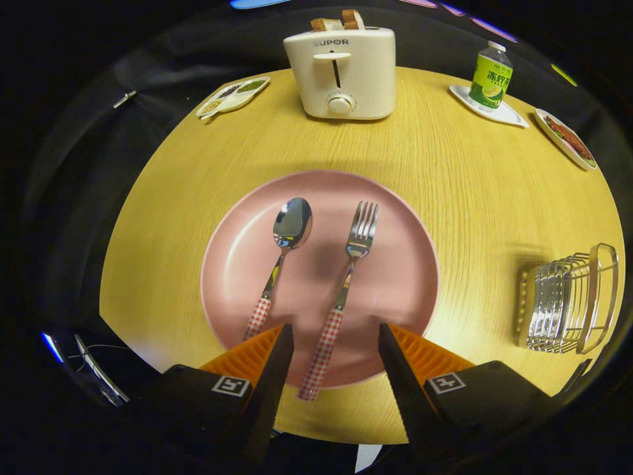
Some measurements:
Which would the camera see as farther away: the surface at (180, 181) or the surface at (471, 200)? Tell me briefly.
Answer:
The surface at (180, 181) is further away.
Depth difference? the surface at (171, 218) vs. the surface at (287, 268). Tell me briefly.
Answer:
Around 2.6 inches deeper.
Along the viewing direction, how far away is the surface at (233, 251)? Tell me briefly.
Answer:
About 7.9 inches.
Tell me the distance from the camera to the surface at (175, 200). Tell me briefly.
Answer:
It's 10.6 inches away.
